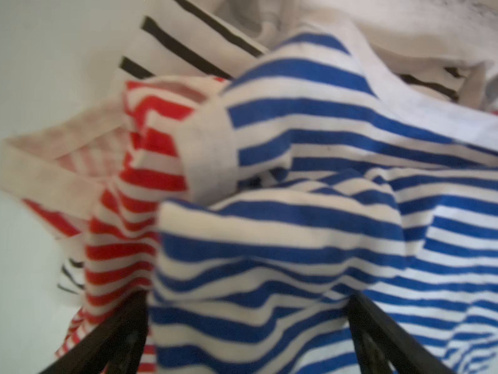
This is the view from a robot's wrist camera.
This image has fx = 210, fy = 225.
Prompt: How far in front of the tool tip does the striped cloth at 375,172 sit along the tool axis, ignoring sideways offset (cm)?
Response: 1.8

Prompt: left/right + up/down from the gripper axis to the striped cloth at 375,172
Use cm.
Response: right 5.3, then up 5.4

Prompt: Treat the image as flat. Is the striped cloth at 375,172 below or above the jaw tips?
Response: above

